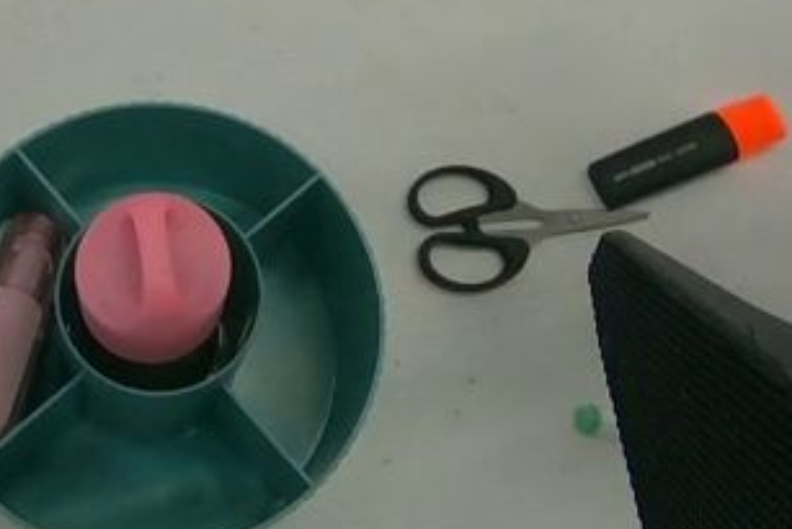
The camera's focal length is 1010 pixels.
Question: Viewed from the camera, which direction does the pink round cap seen at <158, 272> move if it trades places with the pink tube: right or left?
Answer: left

Question: Turn this photo 90° to the right: does the pink tube end up above or below the pink round cap seen at <158, 272>?
Answer: above

